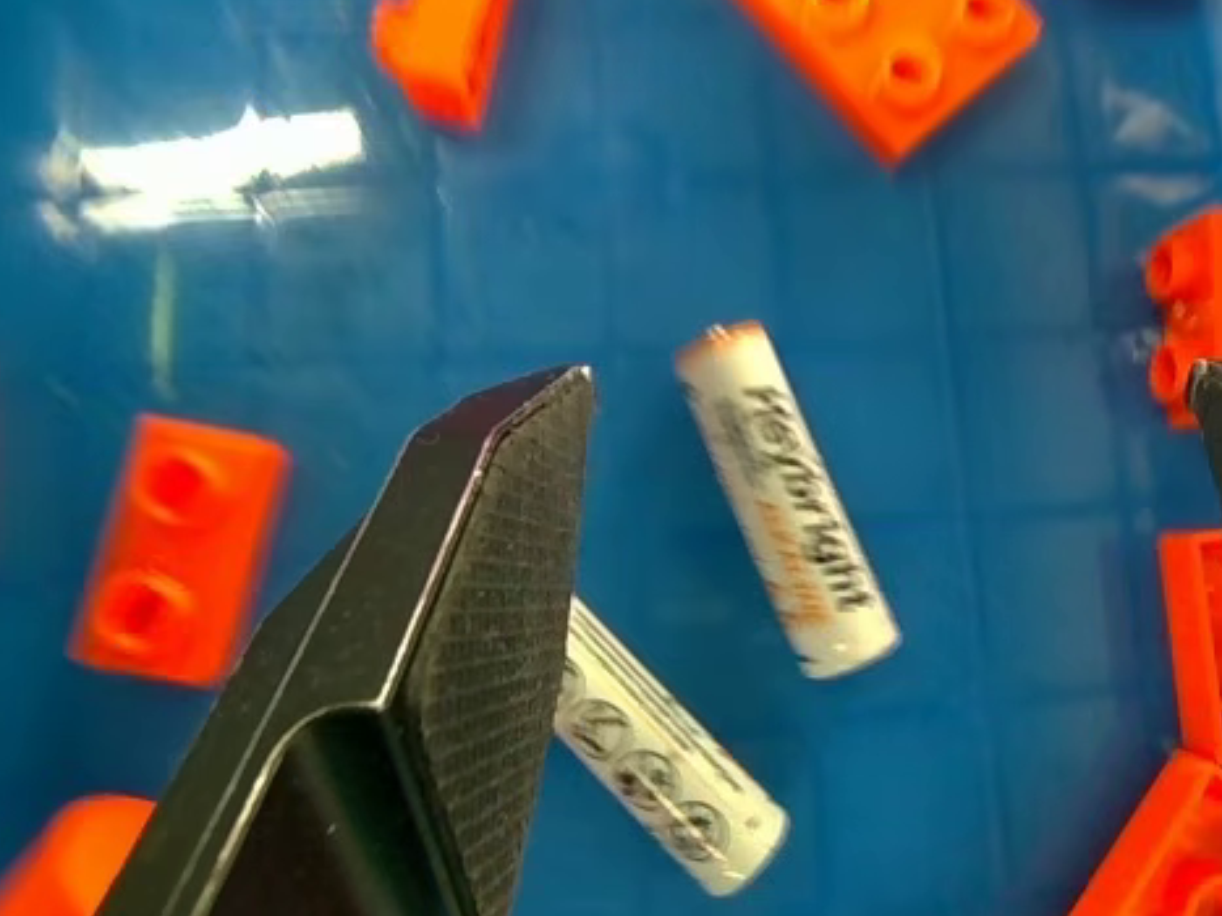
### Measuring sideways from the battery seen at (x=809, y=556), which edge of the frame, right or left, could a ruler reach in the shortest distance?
right

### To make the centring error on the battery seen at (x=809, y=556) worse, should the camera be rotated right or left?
left

